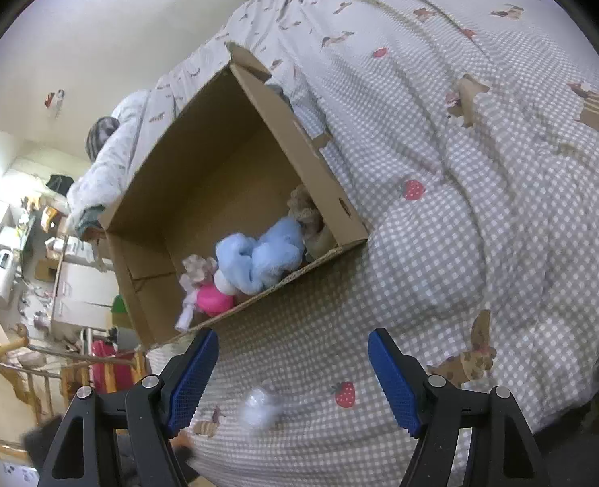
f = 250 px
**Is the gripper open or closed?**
The gripper is open.

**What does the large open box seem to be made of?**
Brown cardboard.

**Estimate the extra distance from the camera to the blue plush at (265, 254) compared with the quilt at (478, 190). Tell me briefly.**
That's about 5.7 cm.

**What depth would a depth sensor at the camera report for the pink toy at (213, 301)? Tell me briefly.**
Depth: 26.8 cm.

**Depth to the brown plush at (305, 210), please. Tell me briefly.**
Its depth is about 22.5 cm.

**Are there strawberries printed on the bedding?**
Yes, the bedding has red strawberries printed on it.

